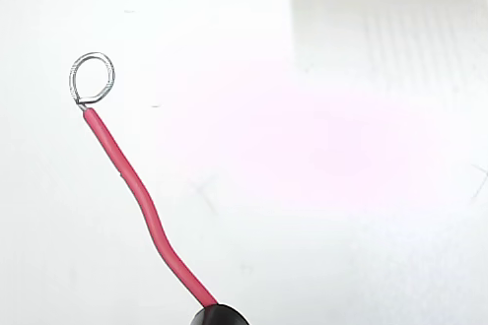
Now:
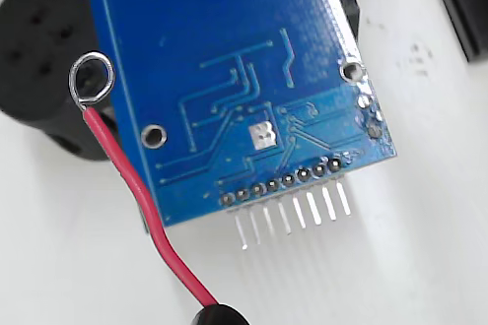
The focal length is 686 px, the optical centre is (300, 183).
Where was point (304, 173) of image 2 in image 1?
out of view
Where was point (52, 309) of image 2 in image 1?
[171, 25]
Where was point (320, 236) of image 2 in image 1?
[470, 29]
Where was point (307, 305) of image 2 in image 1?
[443, 80]
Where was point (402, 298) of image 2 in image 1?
out of view
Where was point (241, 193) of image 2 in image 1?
out of view
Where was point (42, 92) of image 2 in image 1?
out of view
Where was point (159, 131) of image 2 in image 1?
out of view
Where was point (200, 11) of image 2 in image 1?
out of view
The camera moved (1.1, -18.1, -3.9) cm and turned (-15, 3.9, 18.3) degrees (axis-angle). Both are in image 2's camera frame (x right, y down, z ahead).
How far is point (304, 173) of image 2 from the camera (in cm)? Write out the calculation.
Match in image 1: out of view, so can't triangulate
Estimated depth ≈ 21.7 cm
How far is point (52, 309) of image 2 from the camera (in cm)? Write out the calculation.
Match in image 1: (171, 25)
Lens distortion: too large to triangulate
Estimated depth ≈ 30.5 cm
